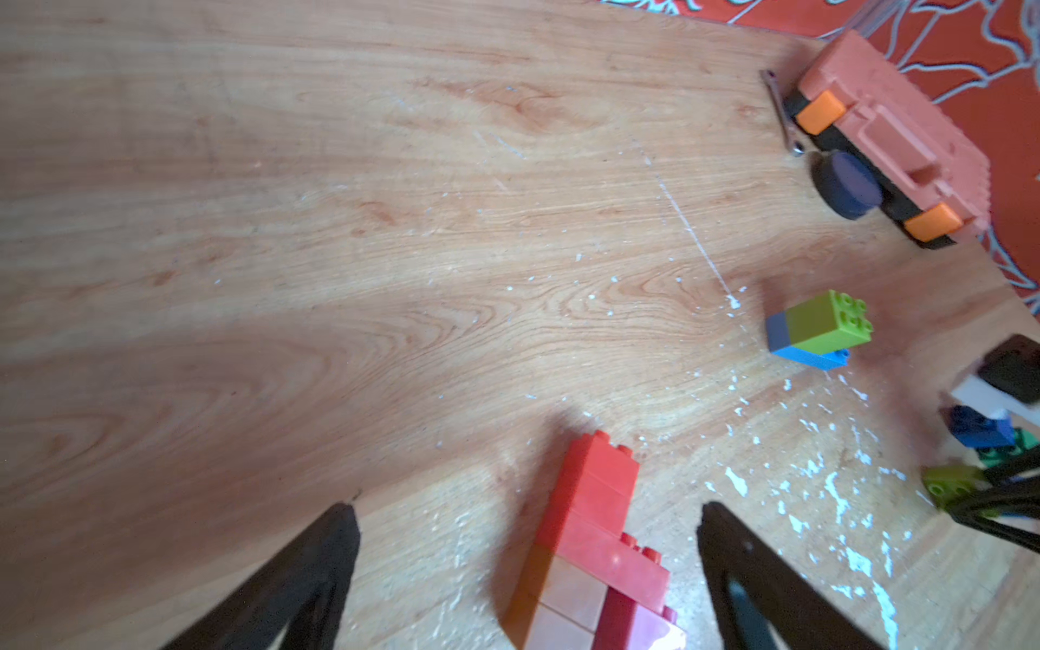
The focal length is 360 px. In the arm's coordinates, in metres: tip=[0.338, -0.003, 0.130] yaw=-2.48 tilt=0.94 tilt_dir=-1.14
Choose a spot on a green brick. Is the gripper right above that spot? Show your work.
Green brick: at (829, 323)
Going straight down, the gripper lands at: (460, 508)
Gap right in the image ≈ 0.258 m
Gap up in the image ≈ 0.115 m
Image right, in the arm's axes = (cos(yaw), sin(yaw)) = (cos(-2.48), sin(-2.48)) = (-0.789, -0.614)
Image up, in the arm's axes = (-sin(yaw), cos(yaw)) = (0.614, -0.789)
Move = gap right × image right + gap up × image up = 0.258 × (-0.789, -0.614) + 0.115 × (0.614, -0.789) = (-0.133, -0.249) m
New position = tip + move = (0.338, -0.003) + (-0.133, -0.249) = (0.205, -0.252) m
Length of the move = √((-0.133)² + (-0.249)²) = 0.282 m
Lined up (within 0.02 m)? 0.282 ≥ 0.02, so no
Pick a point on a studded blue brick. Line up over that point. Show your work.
Studded blue brick: at (829, 362)
Going straight down, the gripper lands at: (460, 508)
Gap right in the image ≈ 0.301 m
Gap up in the image ≈ 0.102 m
Image right, in the arm's axes = (cos(yaw), sin(yaw)) = (cos(-2.48), sin(-2.48)) = (-0.789, -0.614)
Image up, in the arm's axes = (-sin(yaw), cos(yaw)) = (0.614, -0.789)
Move = gap right × image right + gap up × image up = 0.301 × (-0.789, -0.614) + 0.102 × (0.614, -0.789) = (-0.175, -0.265) m
New position = tip + move = (0.338, -0.003) + (-0.175, -0.265) = (0.163, -0.268) m
Length of the move = √((-0.175)² + (-0.265)²) = 0.318 m
Lined up before moving (within 0.02 m)? 0.318 ≥ 0.02, so no
